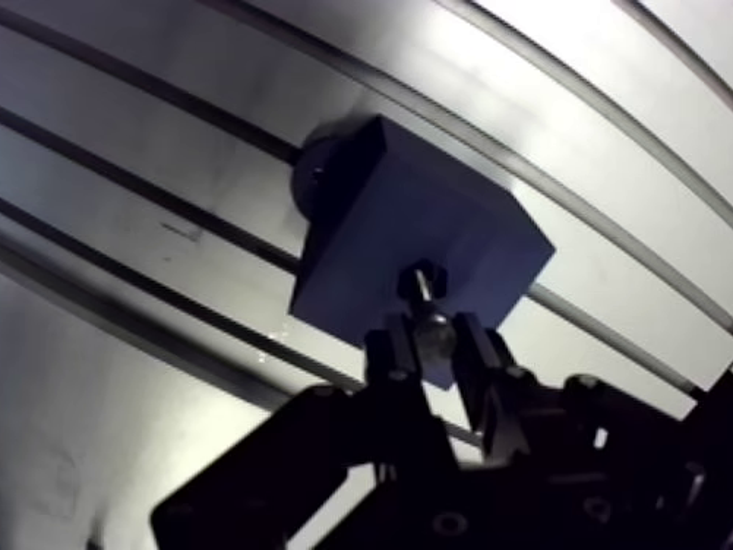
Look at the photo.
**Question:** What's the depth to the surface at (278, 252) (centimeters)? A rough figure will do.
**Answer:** 29 cm.

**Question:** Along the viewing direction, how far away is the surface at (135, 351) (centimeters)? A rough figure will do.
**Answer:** 29 cm.

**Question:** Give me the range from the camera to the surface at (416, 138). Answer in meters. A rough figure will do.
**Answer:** 0.24 m.

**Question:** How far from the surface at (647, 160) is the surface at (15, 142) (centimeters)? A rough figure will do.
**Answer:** 33 cm.

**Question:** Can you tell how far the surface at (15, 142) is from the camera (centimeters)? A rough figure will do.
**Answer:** 25 cm.

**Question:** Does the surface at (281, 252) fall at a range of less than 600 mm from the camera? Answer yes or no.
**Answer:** Yes.

